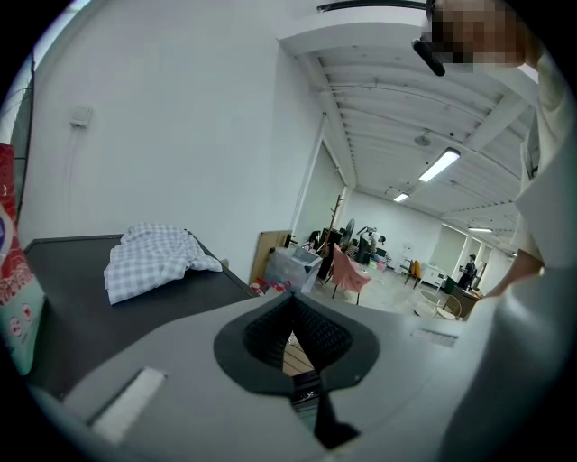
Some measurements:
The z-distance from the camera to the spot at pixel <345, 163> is three hundred seven centimetres.
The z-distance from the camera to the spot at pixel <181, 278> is twenty-two centimetres.
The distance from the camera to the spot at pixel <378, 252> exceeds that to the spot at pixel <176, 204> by three hundred eighty-two centimetres.
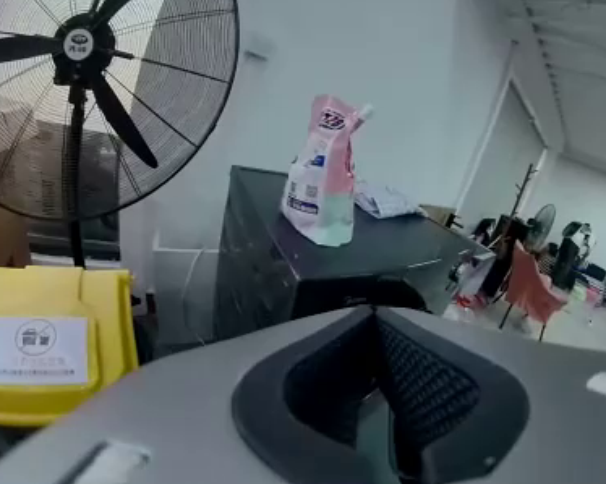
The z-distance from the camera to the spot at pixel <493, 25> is ninety-four centimetres.
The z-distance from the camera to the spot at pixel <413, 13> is seventy-seven centimetres.
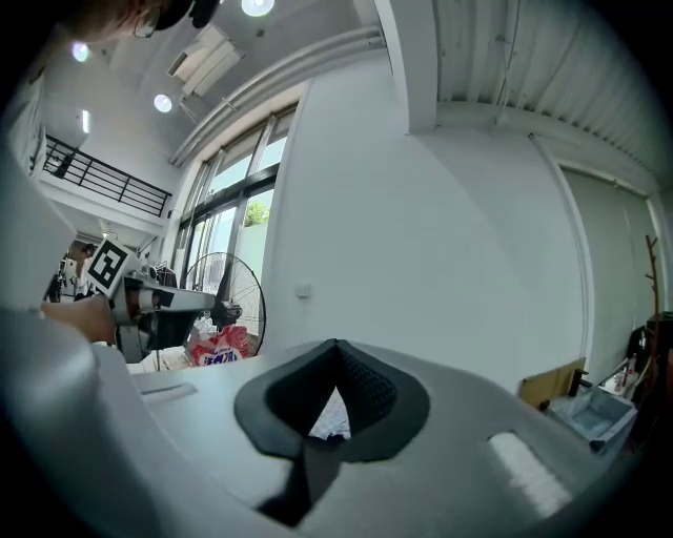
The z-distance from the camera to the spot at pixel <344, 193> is ninety-eight centimetres.
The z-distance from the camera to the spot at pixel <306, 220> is one hundred five centimetres.
